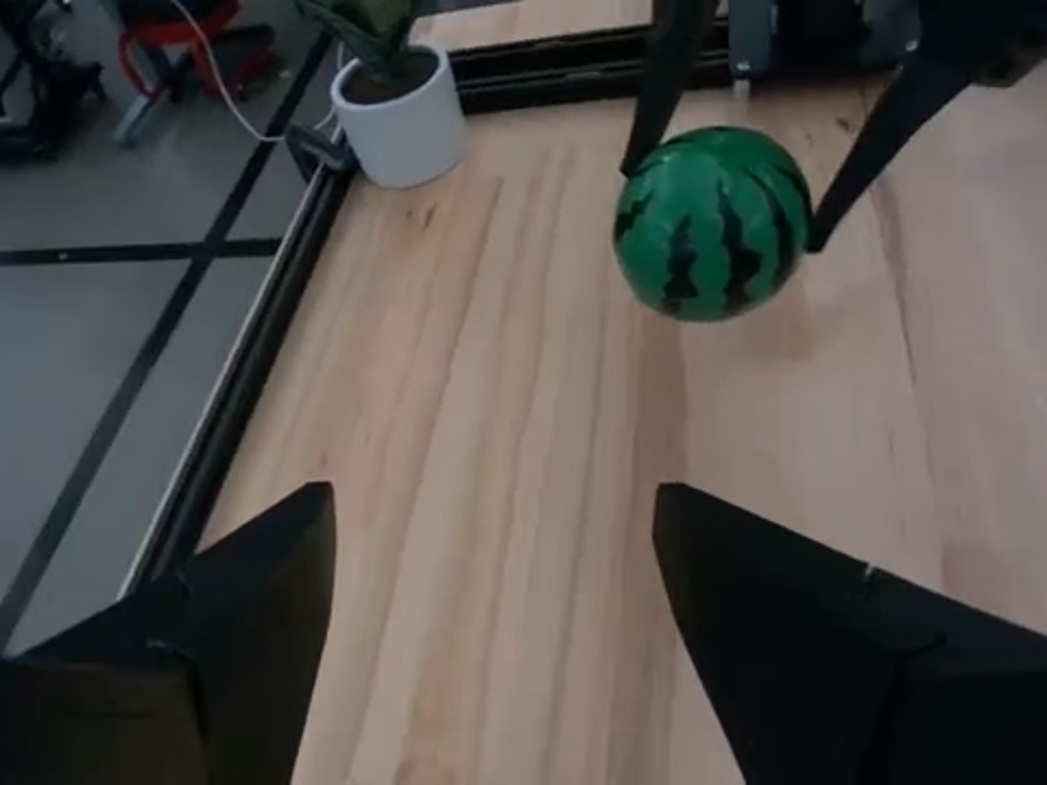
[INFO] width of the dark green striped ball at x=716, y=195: 2.1 inches
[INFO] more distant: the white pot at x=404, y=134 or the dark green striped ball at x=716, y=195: the white pot
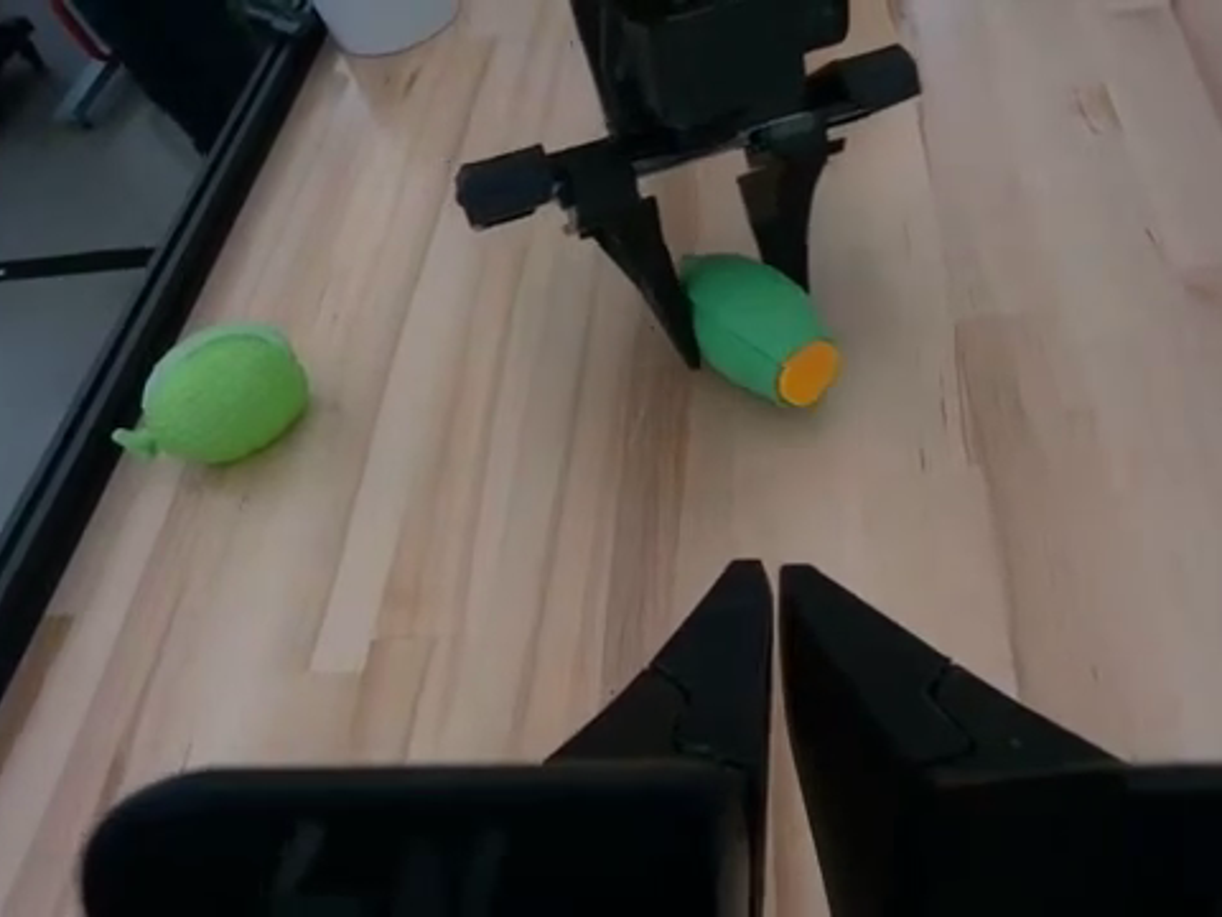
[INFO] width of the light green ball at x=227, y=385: 2.2 inches
